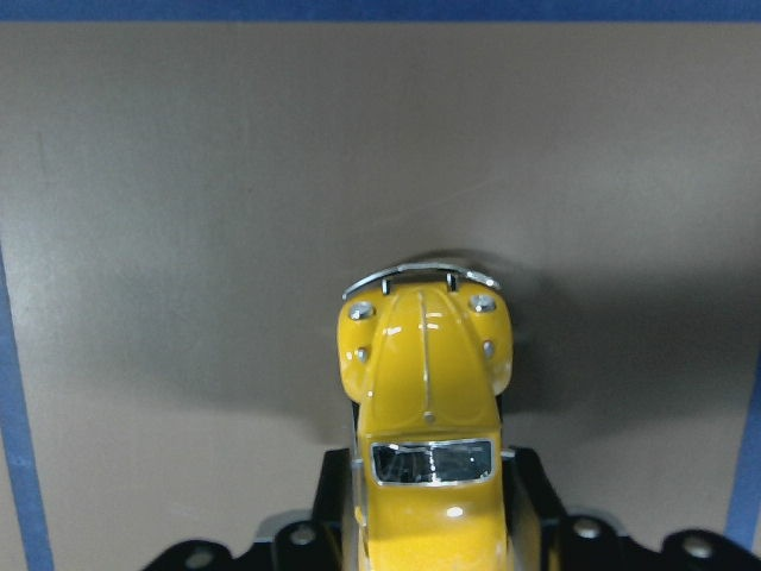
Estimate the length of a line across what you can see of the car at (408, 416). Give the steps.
True span ≈ 3.6 cm
Edges: (354, 416), (501, 416)
Apparent span = 501 − 354 = 147 px
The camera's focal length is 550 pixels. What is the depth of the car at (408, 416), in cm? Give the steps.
Depth = focal length × true span ÷ apparent span = 550 × 3.6 ÷ 147 = 13.5 cm
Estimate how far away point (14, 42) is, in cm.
15.3
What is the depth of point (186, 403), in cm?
17.9
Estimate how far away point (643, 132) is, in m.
0.15
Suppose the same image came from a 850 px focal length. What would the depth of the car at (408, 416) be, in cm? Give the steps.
Depth = focal length × true span ÷ apparent span = 850 × 3.6 ÷ 147 = 20.8 cm
